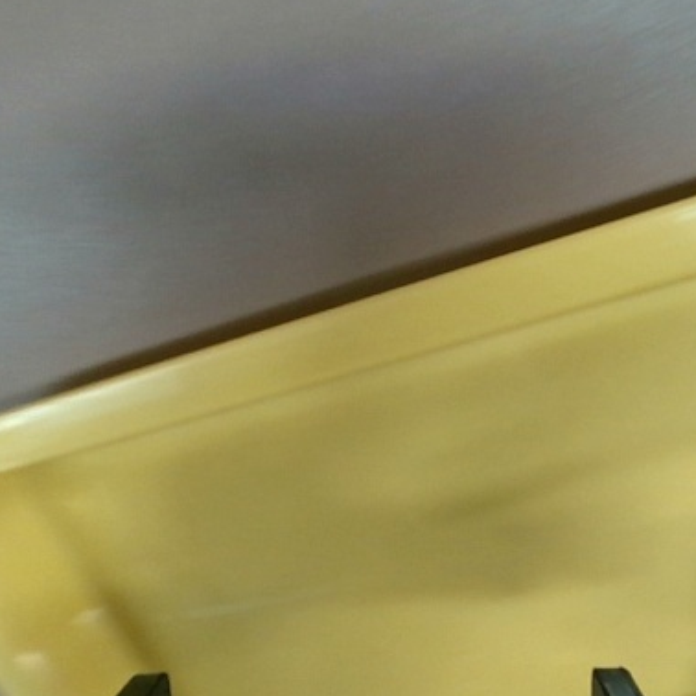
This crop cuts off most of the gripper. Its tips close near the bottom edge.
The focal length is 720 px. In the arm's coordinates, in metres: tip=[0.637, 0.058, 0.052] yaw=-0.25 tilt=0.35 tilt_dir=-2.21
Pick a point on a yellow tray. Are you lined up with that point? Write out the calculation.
Yellow tray: at (378, 520)
Going straight down, the gripper lands at: (415, 545)
Error right in the picture ≈ -0.010 m
Error up in the picture ≈ 0.009 m
Picture right, in the arm's axes = (cos(yaw), sin(yaw)) = (cos(-0.25), sin(-0.25)) = (0.969, -0.247)
Picture up, in the arm's axes = (-sin(yaw), cos(yaw)) = (0.247, 0.969)
Move = error right × picture right + error up × picture up = -0.010 × (0.969, -0.247) + 0.009 × (0.247, 0.969) = (-0.007, 0.011) m
New position = tip + move = (0.637, 0.058) + (-0.007, 0.011) = (0.630, 0.069) m
Length of the move = √((-0.007)² + 0.011²) = 0.013 m
Lined up (within 0.02 m)? 0.013 < 0.02, so yes
